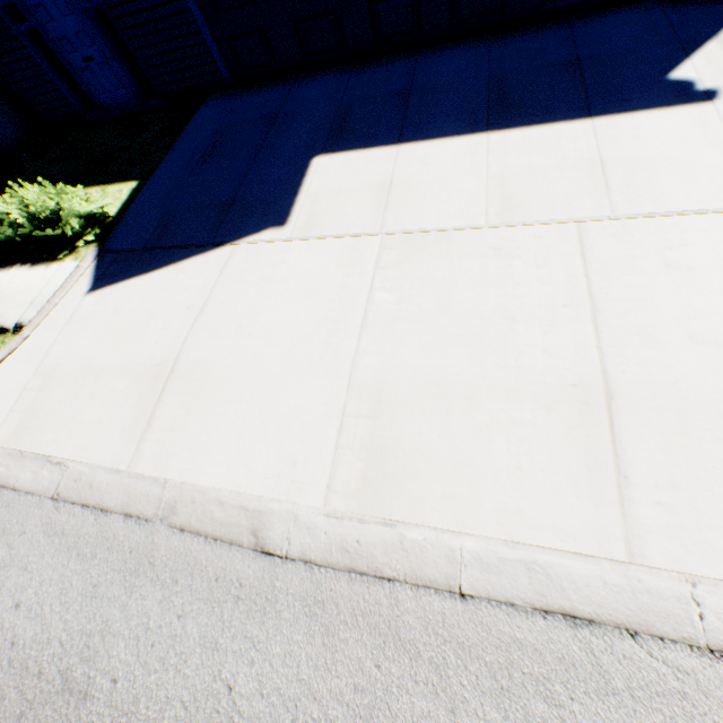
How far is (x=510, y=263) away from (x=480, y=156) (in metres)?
1.98

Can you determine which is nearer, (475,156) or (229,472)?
(229,472)

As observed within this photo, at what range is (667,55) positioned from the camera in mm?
4930

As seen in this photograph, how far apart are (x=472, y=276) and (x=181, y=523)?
12.0 ft

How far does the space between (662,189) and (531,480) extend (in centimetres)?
349

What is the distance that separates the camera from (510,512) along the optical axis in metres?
2.62

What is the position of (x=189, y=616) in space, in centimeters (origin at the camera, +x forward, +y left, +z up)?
(279, 133, -197)

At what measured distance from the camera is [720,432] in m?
2.55

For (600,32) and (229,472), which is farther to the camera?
(600,32)

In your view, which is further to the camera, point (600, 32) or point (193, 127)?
point (193, 127)

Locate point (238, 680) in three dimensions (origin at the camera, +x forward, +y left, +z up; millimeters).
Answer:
(2512, 852, -2217)

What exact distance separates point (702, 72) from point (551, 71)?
5.94 ft

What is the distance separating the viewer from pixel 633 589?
7.42 ft

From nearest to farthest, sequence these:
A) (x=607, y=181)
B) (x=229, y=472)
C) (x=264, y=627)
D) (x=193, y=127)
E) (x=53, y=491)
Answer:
(x=264, y=627)
(x=229, y=472)
(x=53, y=491)
(x=607, y=181)
(x=193, y=127)

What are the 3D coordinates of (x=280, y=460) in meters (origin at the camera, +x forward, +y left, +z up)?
(3.23, 0.72, -0.88)

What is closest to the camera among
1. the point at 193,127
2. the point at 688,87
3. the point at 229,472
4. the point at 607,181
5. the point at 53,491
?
the point at 229,472

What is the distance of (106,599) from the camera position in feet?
9.84

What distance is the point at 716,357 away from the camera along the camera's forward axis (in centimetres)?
279

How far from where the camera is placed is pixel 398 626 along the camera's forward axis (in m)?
2.45

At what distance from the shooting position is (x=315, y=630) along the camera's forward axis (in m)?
2.55

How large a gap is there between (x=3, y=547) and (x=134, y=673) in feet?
6.60

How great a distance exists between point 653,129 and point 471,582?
5365 mm

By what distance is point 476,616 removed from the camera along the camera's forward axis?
7.81ft
